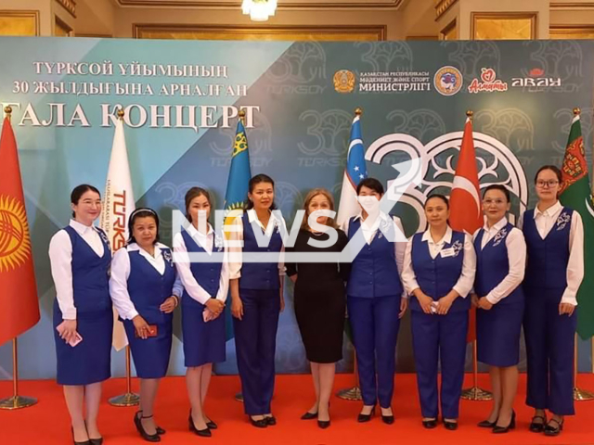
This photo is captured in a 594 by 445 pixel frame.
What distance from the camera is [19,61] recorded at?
4.41 meters

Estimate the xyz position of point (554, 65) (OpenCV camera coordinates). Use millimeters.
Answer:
(2047, -1250, 4621)

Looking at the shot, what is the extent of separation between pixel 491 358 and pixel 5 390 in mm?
3433

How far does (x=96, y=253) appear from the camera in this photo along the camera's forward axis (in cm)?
317

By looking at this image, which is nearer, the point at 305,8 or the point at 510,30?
the point at 510,30

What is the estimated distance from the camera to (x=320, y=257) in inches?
138

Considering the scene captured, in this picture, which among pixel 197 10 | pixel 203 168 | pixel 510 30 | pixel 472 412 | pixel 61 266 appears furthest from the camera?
pixel 197 10

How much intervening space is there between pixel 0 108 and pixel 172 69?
132 centimetres

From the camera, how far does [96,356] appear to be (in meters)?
3.15

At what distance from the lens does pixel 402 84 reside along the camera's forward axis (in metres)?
4.61

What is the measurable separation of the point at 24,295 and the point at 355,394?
2.40 metres

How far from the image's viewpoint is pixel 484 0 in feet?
18.5

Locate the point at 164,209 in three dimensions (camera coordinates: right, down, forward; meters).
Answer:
(-1.04, -0.11, 4.55)

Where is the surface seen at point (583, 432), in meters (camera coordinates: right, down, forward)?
(1.70, 1.25, 3.45)

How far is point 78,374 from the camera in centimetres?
312

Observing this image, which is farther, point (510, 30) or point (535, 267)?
point (510, 30)

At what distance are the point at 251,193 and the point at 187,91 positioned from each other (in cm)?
140

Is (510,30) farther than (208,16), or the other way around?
(208,16)

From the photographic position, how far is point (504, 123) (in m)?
4.64

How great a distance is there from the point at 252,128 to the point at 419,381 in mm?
2297

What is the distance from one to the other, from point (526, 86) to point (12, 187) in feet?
12.9

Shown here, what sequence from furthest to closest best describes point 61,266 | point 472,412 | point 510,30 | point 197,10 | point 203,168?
point 197,10
point 510,30
point 203,168
point 472,412
point 61,266

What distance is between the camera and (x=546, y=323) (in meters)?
3.39
